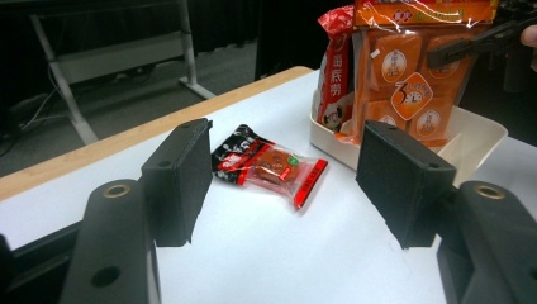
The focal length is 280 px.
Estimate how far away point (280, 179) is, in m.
0.363
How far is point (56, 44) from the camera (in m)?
1.650
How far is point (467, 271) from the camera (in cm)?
6.4
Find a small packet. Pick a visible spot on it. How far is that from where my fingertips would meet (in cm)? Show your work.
Where the fingertips would meet: pixel (280, 140), depth: about 10.8 cm
Small packet: pixel (253, 161), depth: about 39.2 cm
Ahead = object depth - fingertip depth = 39.2 - 10.8 = 28.4 cm
Right of the fingertips: about -2.5 cm
Down from the fingertips: about 1.8 cm
Straight-line distance = sqrt(ahead^2 + right^2 + down^2) = sqrt(28.4^2 + (-2.5)^2 + 1.8^2) = 28.6 cm
